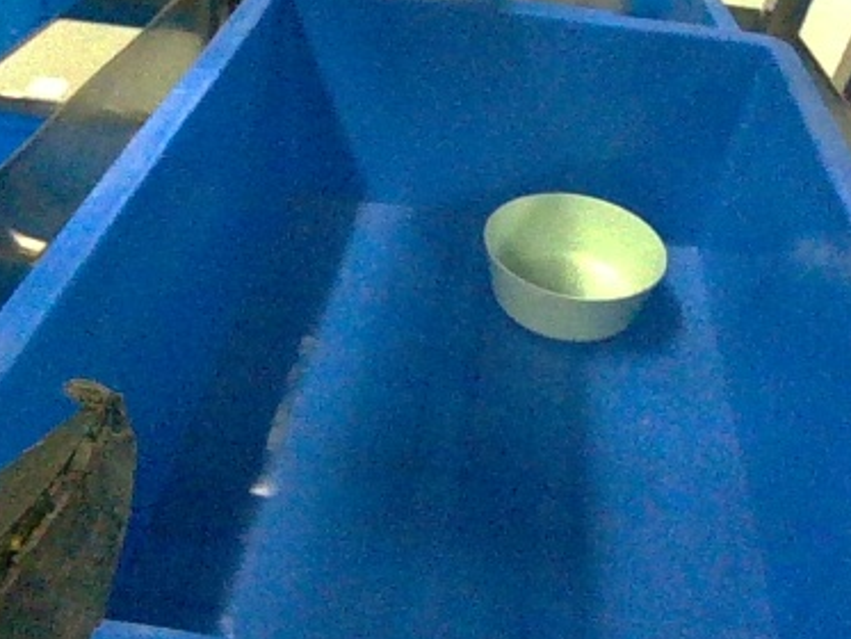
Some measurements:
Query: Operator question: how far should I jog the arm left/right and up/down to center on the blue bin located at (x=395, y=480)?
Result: 1.4 inches to the left / 11.8 inches down.
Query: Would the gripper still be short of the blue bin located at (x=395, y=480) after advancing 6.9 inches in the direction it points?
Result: Yes.
